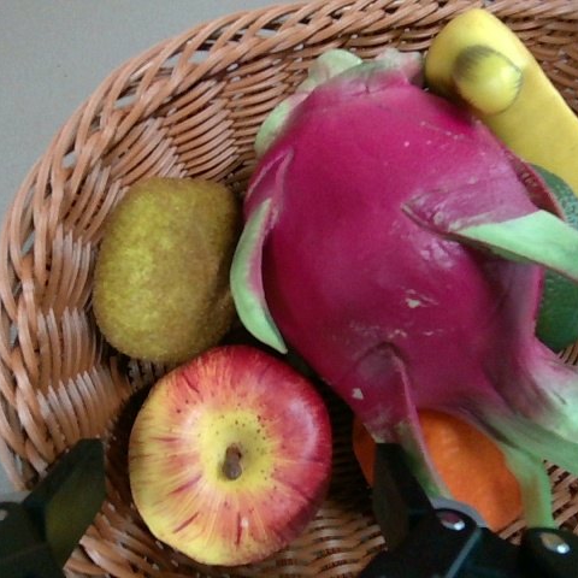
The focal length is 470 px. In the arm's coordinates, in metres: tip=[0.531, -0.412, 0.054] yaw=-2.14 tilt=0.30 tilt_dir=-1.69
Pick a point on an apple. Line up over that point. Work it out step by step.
Apple: pixel (230, 454)
Spot straight below the gripper: (239, 470)
Offset right in the picture: about -0.006 m
Offset up in the picture: about 0.011 m
Picture right, in the arm's axes = (cos(yaw), sin(yaw)) = (cos(-2.14), sin(-2.14)) = (-0.539, -0.842)
Picture up, in the arm's axes = (-sin(yaw), cos(yaw)) = (0.842, -0.539)
Move = offset right * picture right + offset up * picture up = -0.006 * (-0.539, -0.842) + 0.011 * (0.842, -0.539) = (0.012, -0.001) m
Target = tip + move = (0.531, -0.412) + (0.012, -0.001) = (0.543, -0.413) m
Distance to move = sqrt(0.012^2 + (-0.001)^2) = 0.012 m
Already lined up (within 0.02 m)? 0.012 < 0.02, so yes
